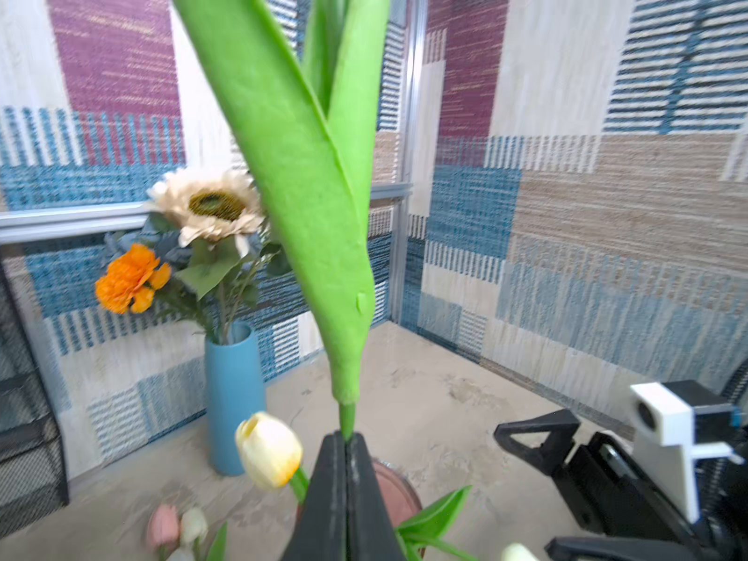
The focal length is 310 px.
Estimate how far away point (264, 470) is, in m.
0.182
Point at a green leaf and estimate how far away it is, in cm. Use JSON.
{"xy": [436, 517], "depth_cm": 20.8}
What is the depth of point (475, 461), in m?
0.536
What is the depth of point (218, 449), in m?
0.486
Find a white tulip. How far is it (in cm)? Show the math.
Location: (268, 442)
Endpoints: (248, 419), (289, 480)
Size in pixels = sqrt((289 - 248)^2 + (480 - 419)^2) = 73 px
Real size: about 4.3 cm
Distance from the camera = focal length * real size / size in pixels = 310 * 4.3 / 73 = 18.3 cm
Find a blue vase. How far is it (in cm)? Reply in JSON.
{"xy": [237, 396], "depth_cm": 45.9}
